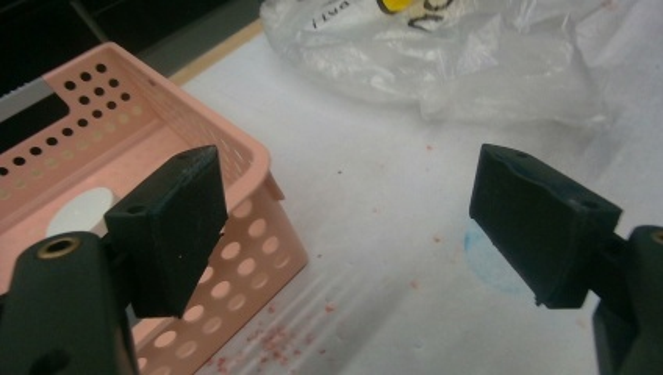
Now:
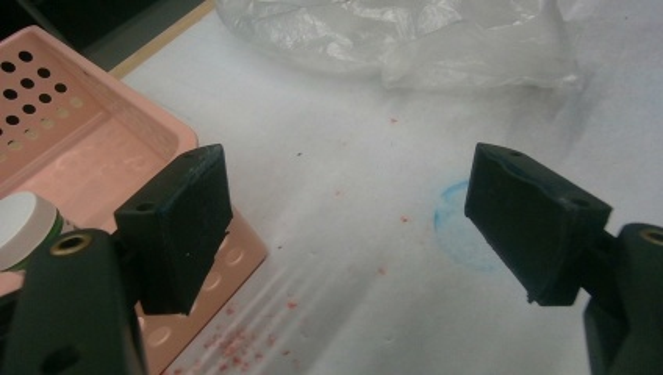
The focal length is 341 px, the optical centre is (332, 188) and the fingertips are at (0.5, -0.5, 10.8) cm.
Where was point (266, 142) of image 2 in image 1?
[309, 160]
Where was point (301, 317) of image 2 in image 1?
[337, 321]
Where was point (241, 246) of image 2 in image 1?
[287, 251]
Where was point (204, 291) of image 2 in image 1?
[251, 289]
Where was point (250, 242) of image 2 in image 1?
[294, 249]
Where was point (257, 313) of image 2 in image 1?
[296, 313]
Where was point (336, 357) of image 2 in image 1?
[369, 359]
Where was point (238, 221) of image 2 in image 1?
[282, 229]
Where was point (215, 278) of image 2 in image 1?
[262, 278]
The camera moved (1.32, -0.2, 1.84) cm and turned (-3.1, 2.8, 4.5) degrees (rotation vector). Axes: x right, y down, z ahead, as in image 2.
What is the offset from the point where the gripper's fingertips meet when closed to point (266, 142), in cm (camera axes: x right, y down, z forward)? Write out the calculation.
Same point in image 1: (309, 160)
Lens distortion: small
With the camera's turn undone = (309, 160) rotated by (3.1, -2.8, -4.5) degrees = (289, 144)
Parallax in x = 289 - 266 = 23 px
Pixels from centre = 289 - 332 = -43 px
Depth = (focal length * move right - pixels from centre * move ahead) / parallax = (341 * 1.32 - (-43) * 1.84) / 23 = (450.12 - (-79.12)) / 23 = 529.24 / 23 = 23.0 cm
Right of the camera = (x - centre x) * depth / focal length = (266 - 332) * 23.0 / 341 = -4.5 cm
Down from the camera = (y - centre y) * depth / focal length = (142 - 188) * 23.0 / 341 = -3.1 cm
From the fingertips = (right, down, depth) - fingertips = (-4.5, -3.1, 23.0) - (0.5, -0.5, 10.8) = (-5.0, -2.6, 12.2) cm
Would closing now pinch that exact spot? no
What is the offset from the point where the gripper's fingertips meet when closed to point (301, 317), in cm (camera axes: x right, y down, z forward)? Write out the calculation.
Same point in image 1: (337, 321)
Lens distortion: small
With the camera's turn undone = (337, 321) rotated by (3.1, -2.8, -4.5) degrees = (330, 300)
Parallax in x = 330 - 301 = 29 px
Pixels from centre = 330 - 332 = -2 px
Depth = (focal length * move right - pixels from centre * move ahead) / parallax = (341 * 1.32 - (-2) * 1.84) / 29 = (450.12 - (-3.68)) / 29 = 453.8 / 29 = 15.6 cm
Right of the camera = (x - centre x) * depth / focal length = (301 - 332) * 15.6 / 341 = -1.4 cm
Down from the camera = (y - centre y) * depth / focal length = (317 - 188) * 15.6 / 341 = 5.9 cm
From the fingertips = (right, down, depth) - fingertips = (-1.4, 5.9, 15.6) - (0.5, -0.5, 10.8) = (-1.9, 6.4, 4.8) cm
Would closing now pinch that exact spot? no
